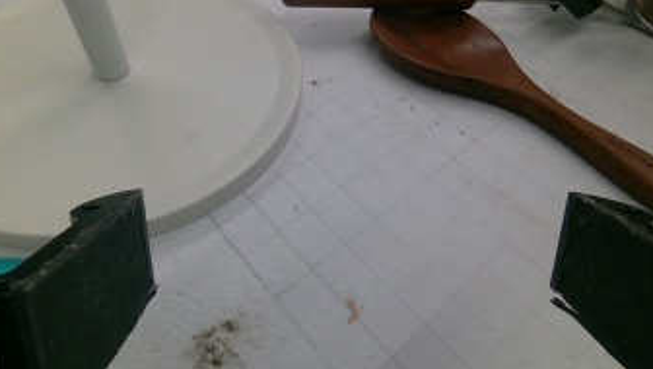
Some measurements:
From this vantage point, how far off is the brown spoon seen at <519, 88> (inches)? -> ~9.5 in
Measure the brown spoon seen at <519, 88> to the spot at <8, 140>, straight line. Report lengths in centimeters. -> ~26.6 cm
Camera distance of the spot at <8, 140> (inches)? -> ~7.6 in
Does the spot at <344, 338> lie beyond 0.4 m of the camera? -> No
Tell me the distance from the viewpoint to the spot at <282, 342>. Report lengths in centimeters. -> ~16.3 cm
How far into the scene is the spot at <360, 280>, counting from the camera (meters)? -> ~0.181 m
